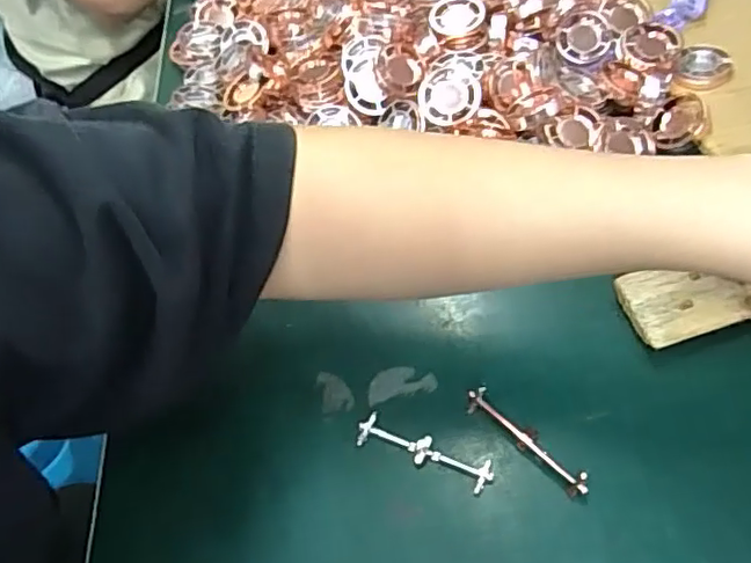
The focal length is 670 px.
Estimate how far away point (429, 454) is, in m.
0.332
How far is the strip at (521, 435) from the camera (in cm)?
32.8
